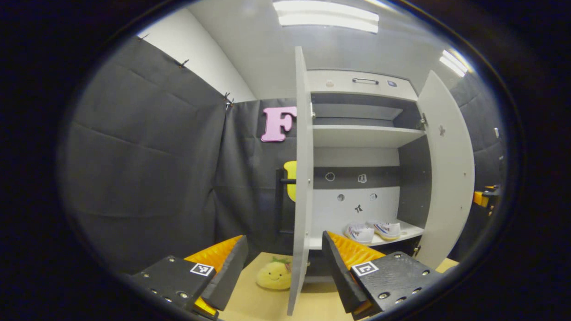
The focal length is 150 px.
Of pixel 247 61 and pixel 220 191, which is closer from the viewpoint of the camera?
pixel 220 191

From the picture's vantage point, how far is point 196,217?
1.03 meters

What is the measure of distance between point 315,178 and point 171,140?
3.641ft

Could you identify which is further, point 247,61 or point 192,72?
point 247,61

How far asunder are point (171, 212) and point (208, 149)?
780 millimetres

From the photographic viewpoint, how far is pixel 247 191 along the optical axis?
4.344ft

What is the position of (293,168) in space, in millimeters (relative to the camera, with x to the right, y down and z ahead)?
(69, 79, 1299)

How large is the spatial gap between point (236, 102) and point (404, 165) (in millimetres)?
1912

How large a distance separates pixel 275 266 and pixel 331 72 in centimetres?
123.5

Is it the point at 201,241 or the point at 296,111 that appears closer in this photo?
the point at 201,241

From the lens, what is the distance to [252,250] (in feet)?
3.87

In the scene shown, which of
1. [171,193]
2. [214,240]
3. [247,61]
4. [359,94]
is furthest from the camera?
[247,61]

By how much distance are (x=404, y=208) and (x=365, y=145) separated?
0.48 m

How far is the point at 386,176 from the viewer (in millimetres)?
712

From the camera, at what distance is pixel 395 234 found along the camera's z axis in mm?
371

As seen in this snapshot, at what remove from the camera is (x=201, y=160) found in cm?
123.4

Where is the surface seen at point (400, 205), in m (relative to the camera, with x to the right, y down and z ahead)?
(0.667, 0.290, 0.625)

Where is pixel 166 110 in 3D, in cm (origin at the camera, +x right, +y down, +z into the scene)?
(-94.3, -45.5, 82.6)

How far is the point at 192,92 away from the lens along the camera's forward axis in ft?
3.63

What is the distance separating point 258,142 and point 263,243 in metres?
1.13

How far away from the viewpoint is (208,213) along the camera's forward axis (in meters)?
1.20

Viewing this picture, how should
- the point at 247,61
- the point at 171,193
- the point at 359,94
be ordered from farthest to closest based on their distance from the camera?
1. the point at 247,61
2. the point at 171,193
3. the point at 359,94

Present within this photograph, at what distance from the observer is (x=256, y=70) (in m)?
2.71
